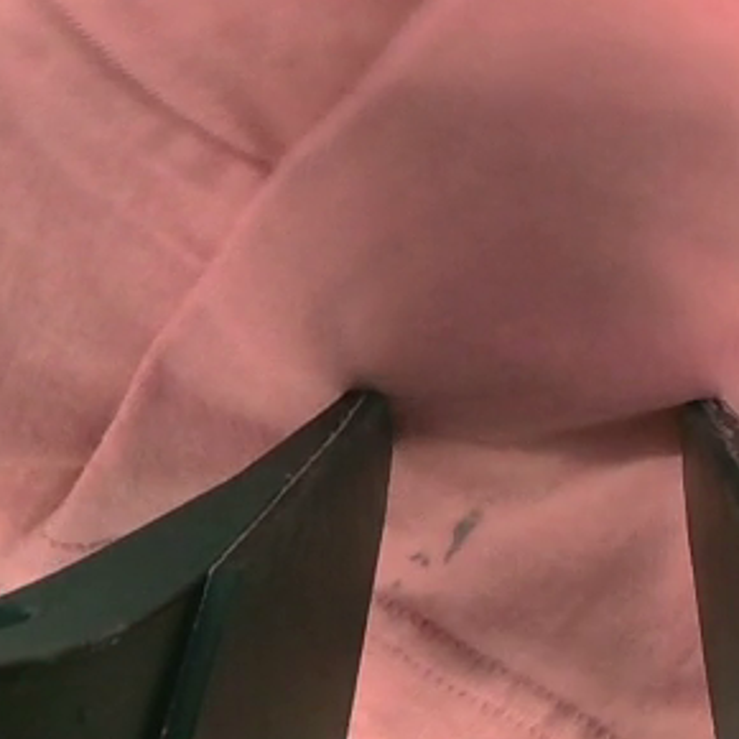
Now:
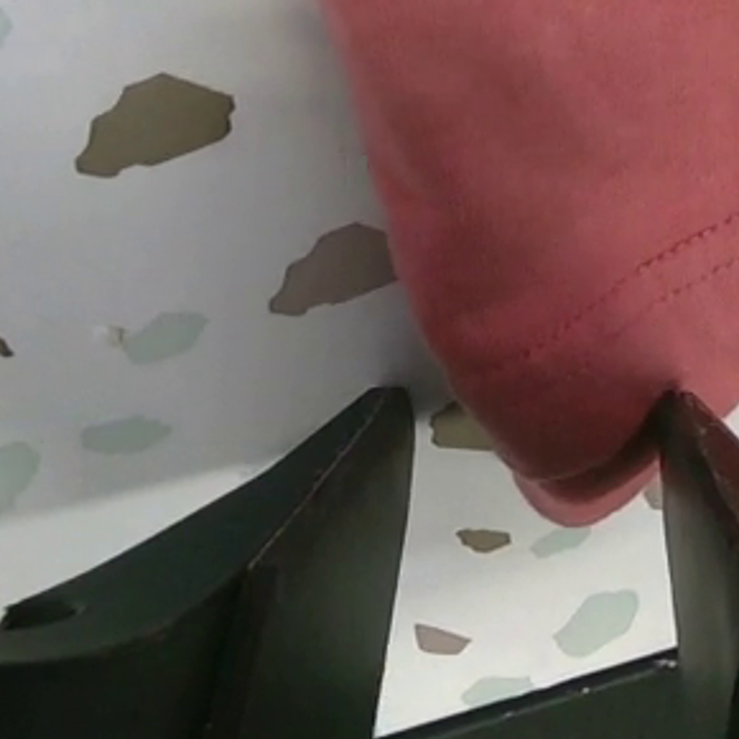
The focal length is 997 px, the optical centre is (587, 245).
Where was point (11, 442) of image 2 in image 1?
out of view
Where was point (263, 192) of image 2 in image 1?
out of view
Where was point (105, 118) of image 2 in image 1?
out of view
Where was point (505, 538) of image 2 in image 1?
out of view
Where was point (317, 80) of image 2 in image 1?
out of view
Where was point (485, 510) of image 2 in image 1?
out of view
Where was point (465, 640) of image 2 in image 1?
out of view
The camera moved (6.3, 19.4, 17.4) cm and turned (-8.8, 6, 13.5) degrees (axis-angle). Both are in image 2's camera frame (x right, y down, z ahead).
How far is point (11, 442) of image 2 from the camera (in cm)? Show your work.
In image 1: out of view, so can't triangulate
Depth by eye ≈ 13.5 cm
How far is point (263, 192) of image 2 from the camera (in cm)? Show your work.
In image 1: out of view, so can't triangulate
Depth by eye ≈ 12.5 cm
